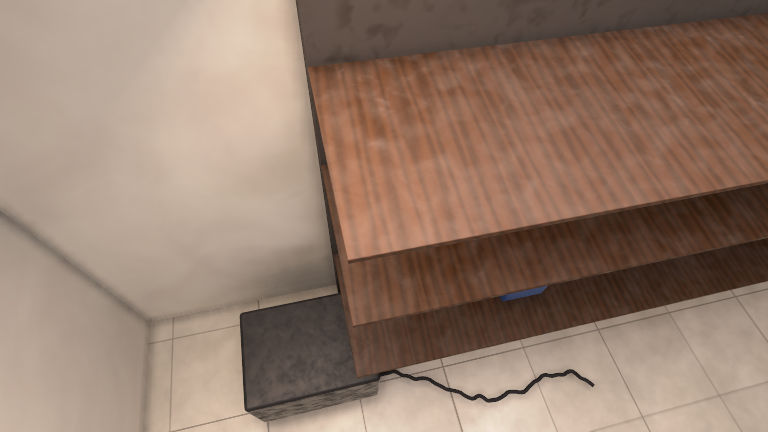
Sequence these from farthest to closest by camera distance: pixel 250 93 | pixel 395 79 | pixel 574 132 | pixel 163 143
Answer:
1. pixel 163 143
2. pixel 250 93
3. pixel 395 79
4. pixel 574 132

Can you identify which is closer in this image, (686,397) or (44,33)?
(44,33)

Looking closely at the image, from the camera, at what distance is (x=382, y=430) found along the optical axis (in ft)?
5.54

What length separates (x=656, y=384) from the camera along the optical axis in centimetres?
182.6

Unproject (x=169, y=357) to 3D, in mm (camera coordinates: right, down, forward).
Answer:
(-928, 612, 1808)

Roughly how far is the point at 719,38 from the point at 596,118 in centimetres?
43.3

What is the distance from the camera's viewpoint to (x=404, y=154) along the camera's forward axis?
70.6 cm

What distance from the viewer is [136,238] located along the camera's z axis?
1.35 meters

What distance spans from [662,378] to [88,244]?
90.84 inches

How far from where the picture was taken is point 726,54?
89.1cm

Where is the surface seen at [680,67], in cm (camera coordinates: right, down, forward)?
(61.1, -30.6, 86.1)

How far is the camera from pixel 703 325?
197.9cm

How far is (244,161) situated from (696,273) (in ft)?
5.23

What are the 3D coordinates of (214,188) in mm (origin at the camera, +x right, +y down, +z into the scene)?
(-500, -81, 1234)

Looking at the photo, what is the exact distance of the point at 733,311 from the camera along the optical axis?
2.02 metres

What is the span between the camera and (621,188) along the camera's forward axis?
685 mm

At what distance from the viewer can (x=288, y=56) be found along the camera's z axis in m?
0.93

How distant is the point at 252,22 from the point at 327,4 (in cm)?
20.7

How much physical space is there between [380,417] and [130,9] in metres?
1.60

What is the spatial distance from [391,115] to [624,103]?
0.45 m

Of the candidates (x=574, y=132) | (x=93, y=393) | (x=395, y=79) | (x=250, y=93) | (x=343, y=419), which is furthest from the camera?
(x=343, y=419)

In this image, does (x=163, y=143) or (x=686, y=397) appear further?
(x=686, y=397)

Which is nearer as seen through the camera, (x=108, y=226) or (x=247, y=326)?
(x=108, y=226)
